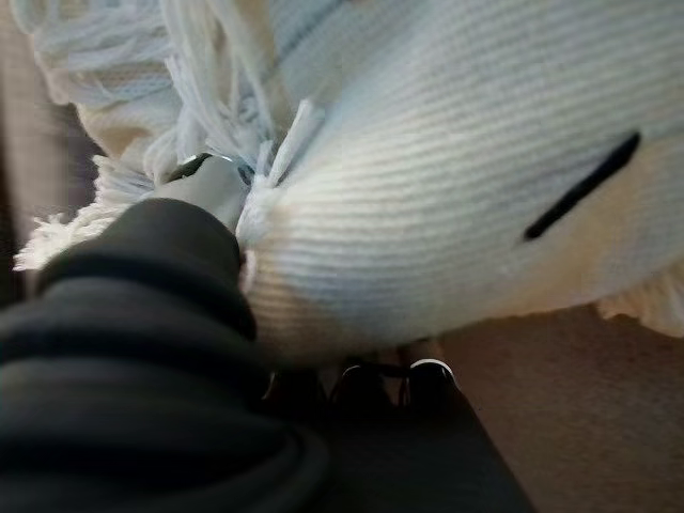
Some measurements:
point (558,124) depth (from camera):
58mm
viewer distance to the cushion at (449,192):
63mm
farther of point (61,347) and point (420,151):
point (420,151)
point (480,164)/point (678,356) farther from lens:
point (678,356)
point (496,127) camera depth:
60mm
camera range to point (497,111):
60mm
